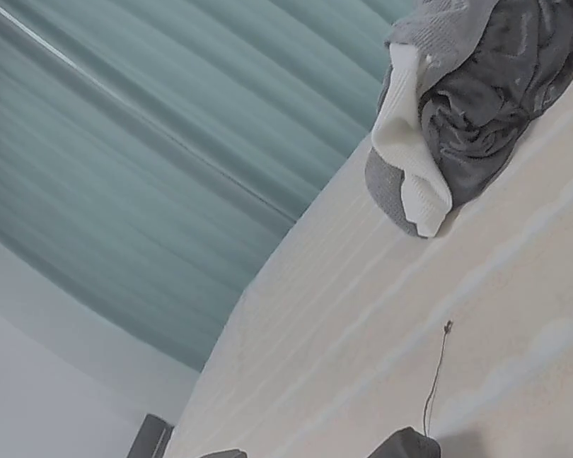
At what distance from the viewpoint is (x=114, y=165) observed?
6.654 ft

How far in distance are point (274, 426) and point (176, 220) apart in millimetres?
1851

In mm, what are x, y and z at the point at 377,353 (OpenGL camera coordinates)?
(65, -93, -260)

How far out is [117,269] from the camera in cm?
241.2

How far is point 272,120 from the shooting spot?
169.2cm

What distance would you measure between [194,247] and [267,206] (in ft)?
1.764

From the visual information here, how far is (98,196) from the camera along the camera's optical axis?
2.156 metres

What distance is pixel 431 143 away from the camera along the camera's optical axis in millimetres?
276

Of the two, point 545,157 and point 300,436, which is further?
point 300,436

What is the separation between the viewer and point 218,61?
1.621 meters

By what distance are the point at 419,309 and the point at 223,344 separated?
1134 mm

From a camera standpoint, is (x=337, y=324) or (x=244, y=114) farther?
(x=244, y=114)

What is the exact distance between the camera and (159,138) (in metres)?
1.880

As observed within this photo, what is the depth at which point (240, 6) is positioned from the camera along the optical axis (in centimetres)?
147.7

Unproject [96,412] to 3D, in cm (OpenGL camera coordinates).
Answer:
(-139.2, -119.7, -236.4)

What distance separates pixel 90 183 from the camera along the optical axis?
213.1cm

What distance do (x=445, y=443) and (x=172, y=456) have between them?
3.412ft

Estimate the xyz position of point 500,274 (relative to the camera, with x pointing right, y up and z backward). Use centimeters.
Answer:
(11.9, -2.4, -18.1)

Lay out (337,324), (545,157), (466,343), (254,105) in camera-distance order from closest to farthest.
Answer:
1. (466,343)
2. (545,157)
3. (337,324)
4. (254,105)

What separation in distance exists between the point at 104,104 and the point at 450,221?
2.019 m

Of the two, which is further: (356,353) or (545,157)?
(356,353)

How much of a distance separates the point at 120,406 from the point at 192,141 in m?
1.850

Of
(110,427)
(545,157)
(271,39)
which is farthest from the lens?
(110,427)
